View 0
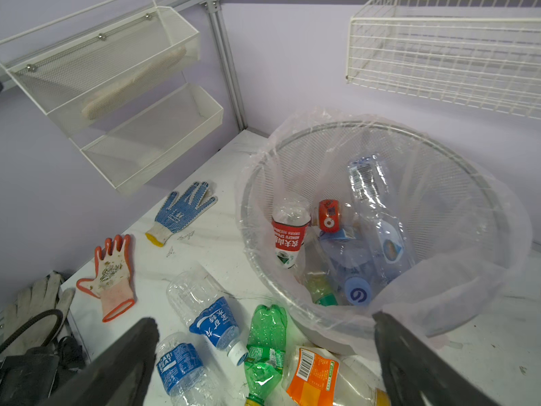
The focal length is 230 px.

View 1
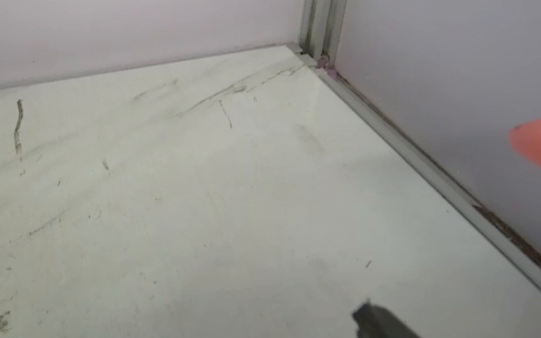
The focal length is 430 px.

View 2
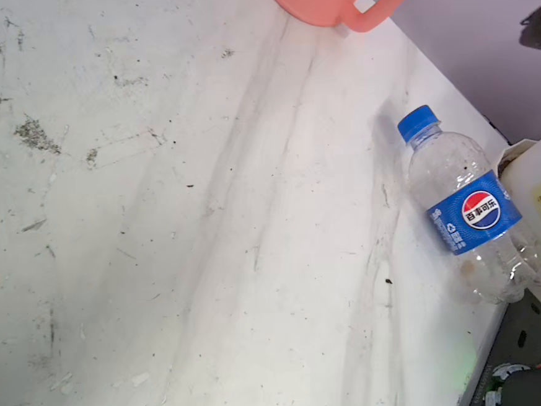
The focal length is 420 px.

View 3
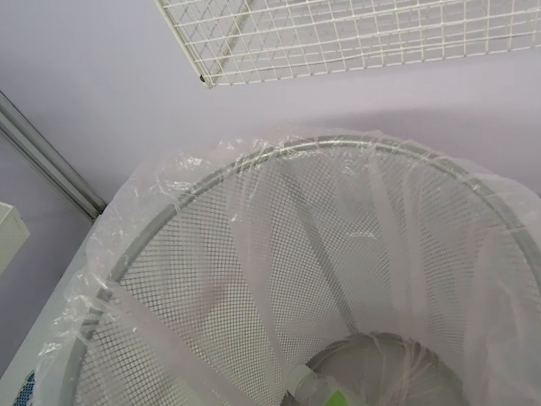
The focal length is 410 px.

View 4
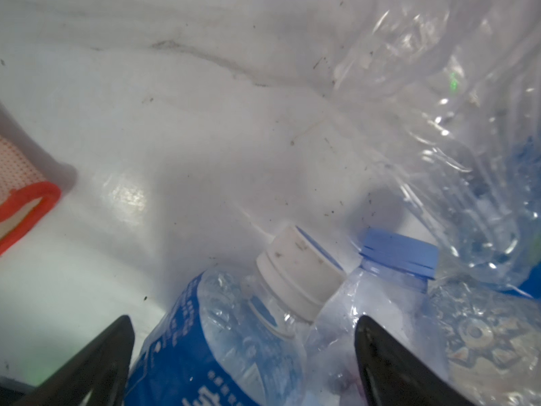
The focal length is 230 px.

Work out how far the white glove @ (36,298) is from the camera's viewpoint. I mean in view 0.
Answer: 55.2 cm.
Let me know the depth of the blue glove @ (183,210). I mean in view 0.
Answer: 64.8 cm.
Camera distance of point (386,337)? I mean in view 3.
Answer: 45.2 cm.
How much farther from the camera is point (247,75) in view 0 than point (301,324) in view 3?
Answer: 29.4 cm.
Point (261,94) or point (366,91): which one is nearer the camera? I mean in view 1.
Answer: Point (261,94).
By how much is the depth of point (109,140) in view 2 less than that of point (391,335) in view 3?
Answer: 16.9 cm.
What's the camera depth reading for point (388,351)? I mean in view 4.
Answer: 8.1 cm.
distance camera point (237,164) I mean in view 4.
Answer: 10.8 cm.
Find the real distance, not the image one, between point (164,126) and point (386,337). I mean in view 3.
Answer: 42.5 cm.
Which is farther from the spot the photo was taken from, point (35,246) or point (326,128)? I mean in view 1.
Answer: Point (326,128).
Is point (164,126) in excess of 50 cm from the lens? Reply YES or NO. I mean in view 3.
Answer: YES.
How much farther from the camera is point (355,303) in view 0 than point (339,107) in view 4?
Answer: 18.9 cm.
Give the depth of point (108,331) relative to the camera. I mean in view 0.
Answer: 48.7 cm.
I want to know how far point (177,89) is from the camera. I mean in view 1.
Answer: 38.5 cm.
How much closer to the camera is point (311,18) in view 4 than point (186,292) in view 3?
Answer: 22.7 cm.
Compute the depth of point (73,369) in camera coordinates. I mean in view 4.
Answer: 6.1 cm.
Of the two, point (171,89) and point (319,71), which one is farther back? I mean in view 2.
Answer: Point (319,71).
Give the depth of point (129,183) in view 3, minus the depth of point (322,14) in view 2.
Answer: -8.3 cm.
